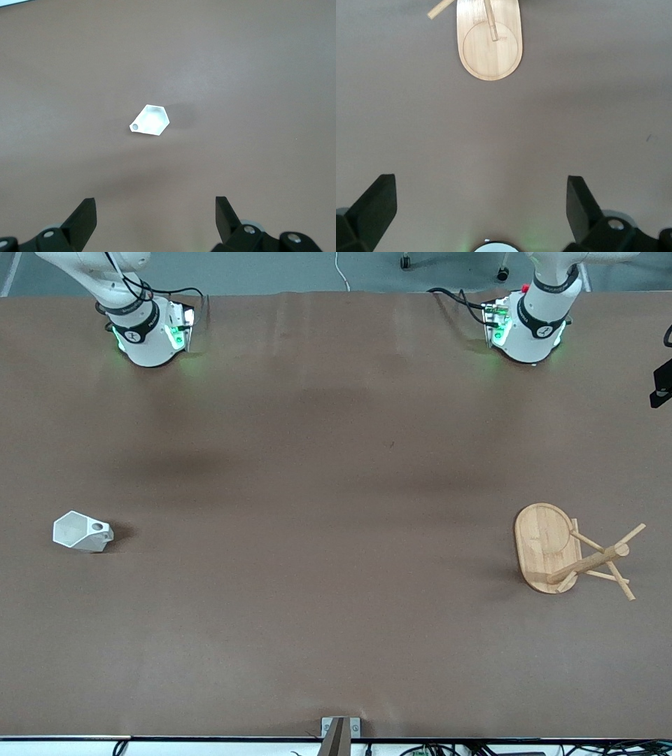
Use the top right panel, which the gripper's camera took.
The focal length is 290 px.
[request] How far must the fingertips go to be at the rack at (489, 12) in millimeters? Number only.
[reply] 366
